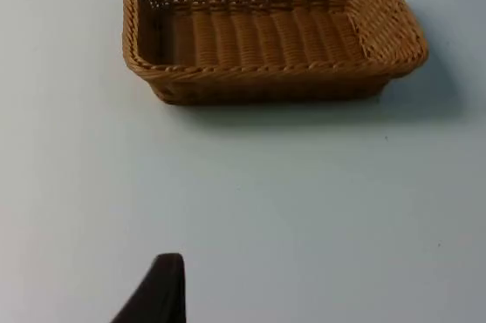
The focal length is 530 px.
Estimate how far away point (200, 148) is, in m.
0.521
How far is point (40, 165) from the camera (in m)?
0.499
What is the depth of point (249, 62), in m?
0.600
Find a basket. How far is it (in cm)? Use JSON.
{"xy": [272, 28], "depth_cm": 64.4}
